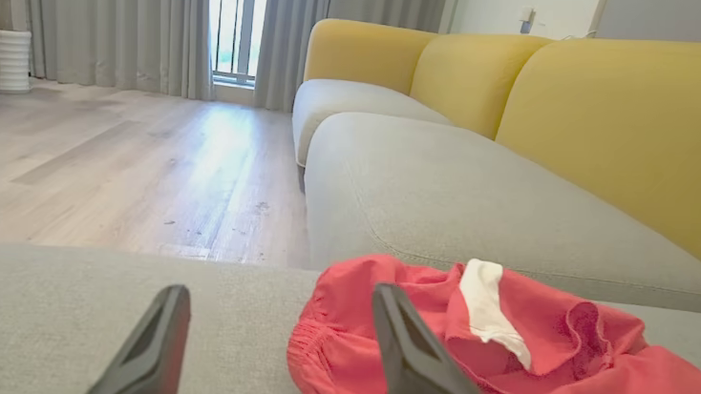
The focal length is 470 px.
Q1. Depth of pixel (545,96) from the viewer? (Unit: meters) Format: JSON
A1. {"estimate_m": 1.46}

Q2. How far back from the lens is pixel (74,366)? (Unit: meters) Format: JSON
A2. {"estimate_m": 0.24}

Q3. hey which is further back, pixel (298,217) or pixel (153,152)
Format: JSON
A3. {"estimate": "pixel (153,152)"}

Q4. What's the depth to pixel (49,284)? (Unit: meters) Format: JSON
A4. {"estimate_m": 0.32}

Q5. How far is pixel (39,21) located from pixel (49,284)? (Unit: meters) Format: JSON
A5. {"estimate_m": 3.76}

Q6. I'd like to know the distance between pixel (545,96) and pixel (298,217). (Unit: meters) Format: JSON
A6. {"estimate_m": 0.81}

